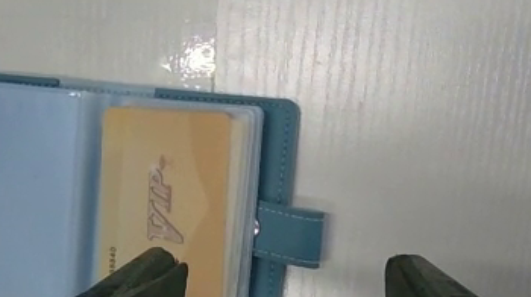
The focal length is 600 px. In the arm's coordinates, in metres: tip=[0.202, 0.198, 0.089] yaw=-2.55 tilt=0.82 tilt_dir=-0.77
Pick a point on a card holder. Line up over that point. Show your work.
Card holder: at (20, 135)
Going straight down, the gripper lands at: (331, 227)
Offset right in the picture ≈ -0.129 m
Offset up in the picture ≈ 0.035 m
Picture right, in the arm's axes = (cos(yaw), sin(yaw)) = (cos(-2.55), sin(-2.55)) = (-0.830, -0.558)
Picture up, in the arm's axes = (-sin(yaw), cos(yaw)) = (0.558, -0.830)
Move = offset right * picture right + offset up * picture up = -0.129 * (-0.830, -0.558) + 0.035 * (0.558, -0.830) = (0.127, 0.043) m
New position = tip + move = (0.202, 0.198) + (0.127, 0.043) = (0.329, 0.241) m
Distance to move = sqrt(0.127^2 + 0.043^2) = 0.134 m
Already lined up (within 0.02 m)? 0.134 >= 0.02, so no
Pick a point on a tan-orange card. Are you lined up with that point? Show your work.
Tan-orange card: at (166, 158)
Going straight down, the gripper lands at: (331, 227)
Offset right in the picture ≈ -0.063 m
Offset up in the picture ≈ 0.026 m
Picture right, in the arm's axes = (cos(yaw), sin(yaw)) = (cos(-2.55), sin(-2.55)) = (-0.830, -0.558)
Picture up, in the arm's axes = (-sin(yaw), cos(yaw)) = (0.558, -0.830)
Move = offset right * picture right + offset up * picture up = -0.063 * (-0.830, -0.558) + 0.026 * (0.558, -0.830) = (0.067, 0.014) m
New position = tip + move = (0.202, 0.198) + (0.067, 0.014) = (0.269, 0.212) m
Distance to move = sqrt(0.067^2 + 0.014^2) = 0.068 m
Lined up (within 0.02 m)? 0.068 >= 0.02, so no
